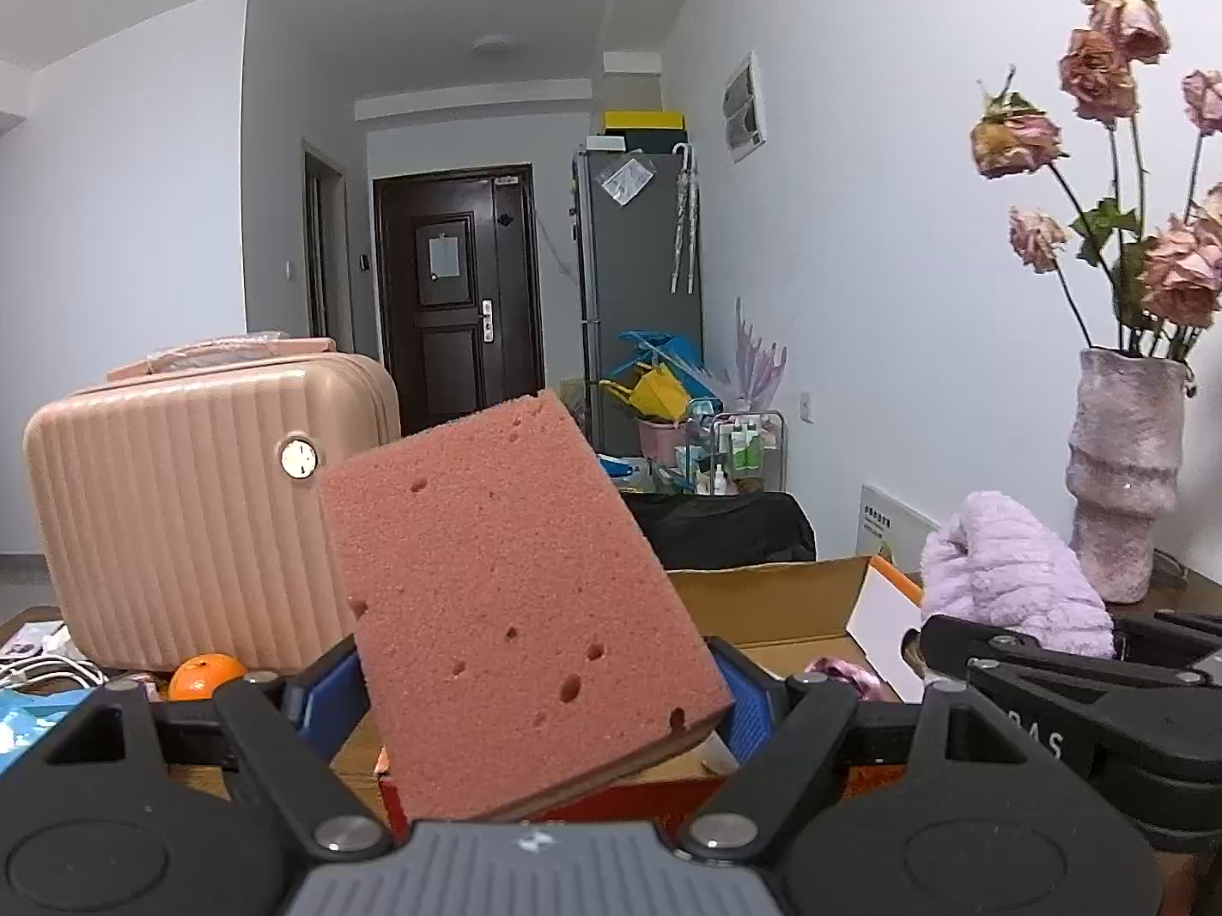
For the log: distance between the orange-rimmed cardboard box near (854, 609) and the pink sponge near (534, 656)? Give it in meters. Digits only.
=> 0.422
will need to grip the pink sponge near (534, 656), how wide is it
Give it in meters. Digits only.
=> 0.065
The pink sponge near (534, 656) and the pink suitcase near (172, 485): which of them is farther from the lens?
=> pink suitcase
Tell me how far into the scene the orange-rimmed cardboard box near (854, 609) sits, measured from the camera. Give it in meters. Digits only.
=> 0.459
